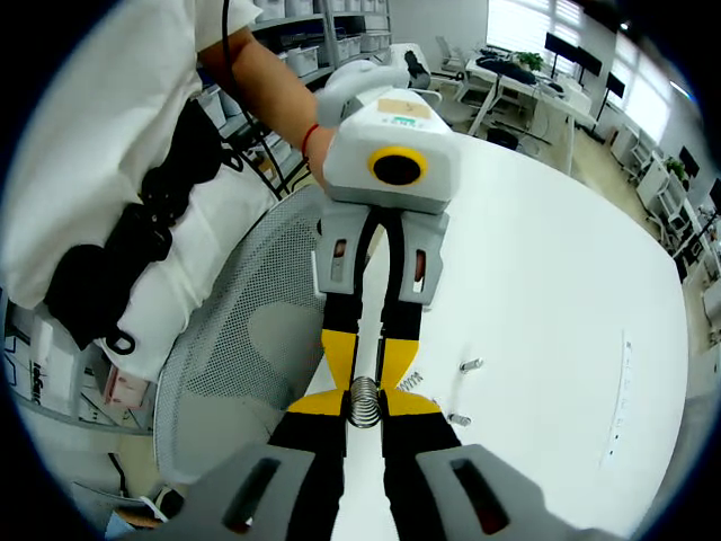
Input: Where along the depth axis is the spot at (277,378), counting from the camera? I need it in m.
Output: From the lens, the spot at (277,378) is about 0.321 metres away.
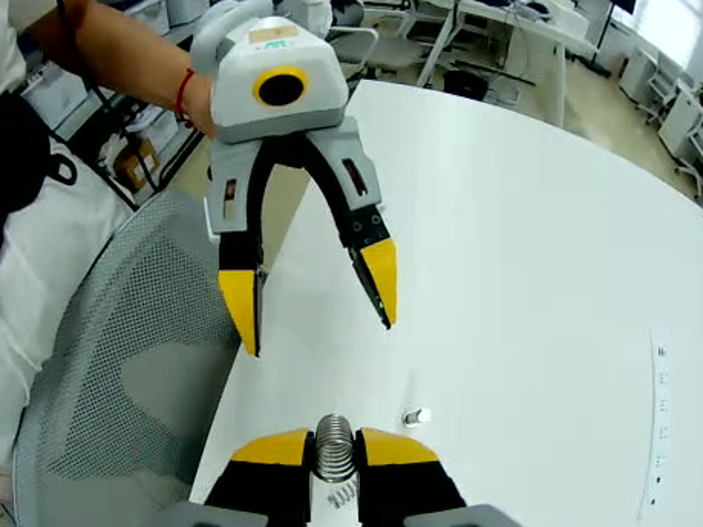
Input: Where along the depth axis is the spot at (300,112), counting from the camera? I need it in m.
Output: From the lens, the spot at (300,112) is about 0.168 metres away.
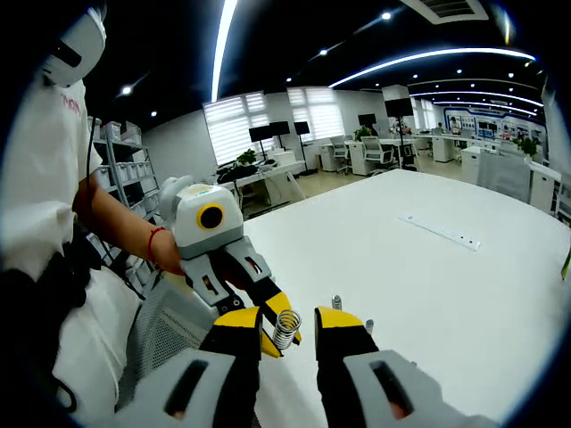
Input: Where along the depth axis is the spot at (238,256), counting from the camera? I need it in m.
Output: From the lens, the spot at (238,256) is about 0.180 metres away.
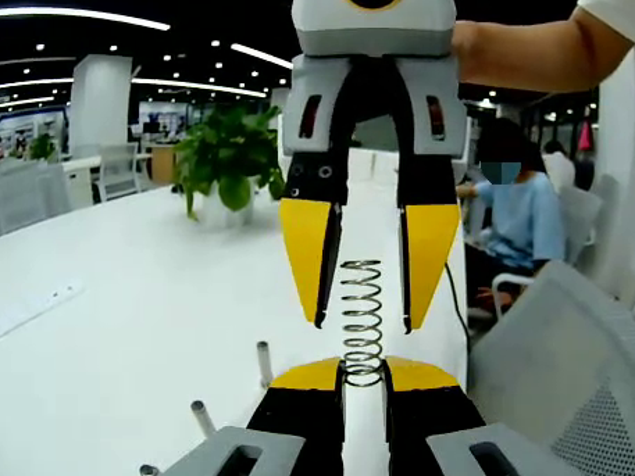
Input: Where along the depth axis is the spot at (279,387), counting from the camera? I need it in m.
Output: From the lens, the spot at (279,387) is about 0.082 metres away.
